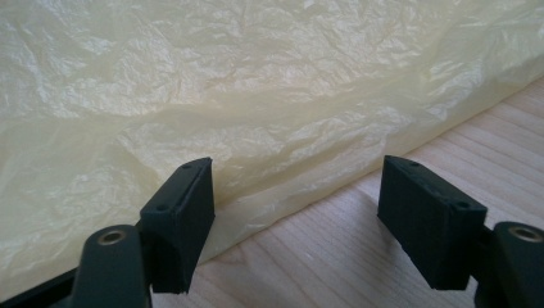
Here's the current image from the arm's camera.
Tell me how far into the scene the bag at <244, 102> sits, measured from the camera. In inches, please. Close to 5.6 inches.
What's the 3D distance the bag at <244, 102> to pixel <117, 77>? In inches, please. roughly 2.9 inches
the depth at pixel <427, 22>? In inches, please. Depth: 6.4 inches.
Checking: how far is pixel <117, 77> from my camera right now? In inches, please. Maybe 6.0 inches.
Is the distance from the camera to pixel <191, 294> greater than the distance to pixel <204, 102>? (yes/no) no
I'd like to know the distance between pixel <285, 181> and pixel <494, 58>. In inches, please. That's roughly 5.1 inches.
